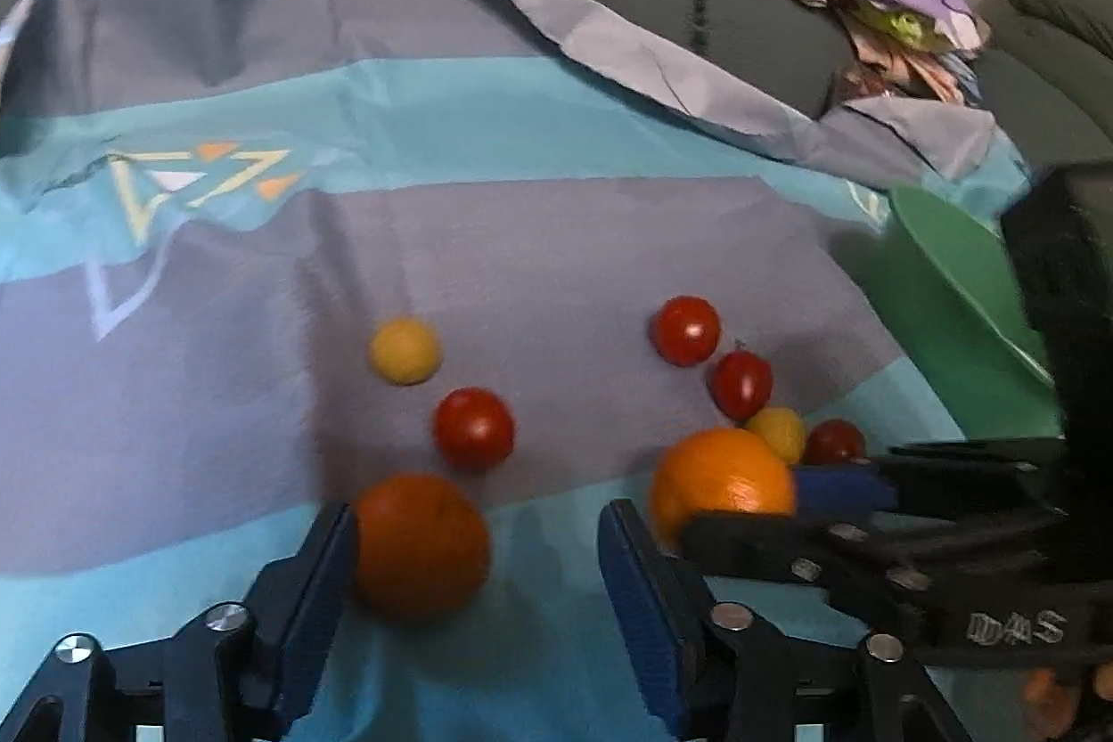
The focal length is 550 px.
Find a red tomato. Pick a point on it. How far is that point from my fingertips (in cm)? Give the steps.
Where the fingertips would meet: pixel (482, 512), depth ≈ 13.1 cm
Red tomato: pixel (475, 428), depth ≈ 17.9 cm
Ahead = object depth − fingertip depth = 17.9 − 13.1 = 4.8 cm
Right of the fingertips ≈ -0.3 cm
Down from the fingertips ≈ -1.6 cm
Total distance = √(ahead² + right² + down²) = √(4.8² + (-0.3)² + (-1.6)²) = 5.1 cm
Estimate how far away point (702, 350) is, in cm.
22.7
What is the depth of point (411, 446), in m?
0.189
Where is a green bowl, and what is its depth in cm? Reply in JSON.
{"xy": [950, 303], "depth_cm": 19.8}
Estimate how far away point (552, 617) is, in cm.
15.4
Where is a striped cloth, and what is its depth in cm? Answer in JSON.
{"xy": [41, 436], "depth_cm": 16.1}
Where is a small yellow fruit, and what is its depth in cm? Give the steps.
Position in the image: (404, 349)
Opposite edges: (368, 351), (443, 351)
Apparent size = 443 − 368 = 75 px
True size ≈ 2.8 cm
Distance from the camera = focal length × true size / apparent size = 550 × 2.8 / 75 = 20.5 cm
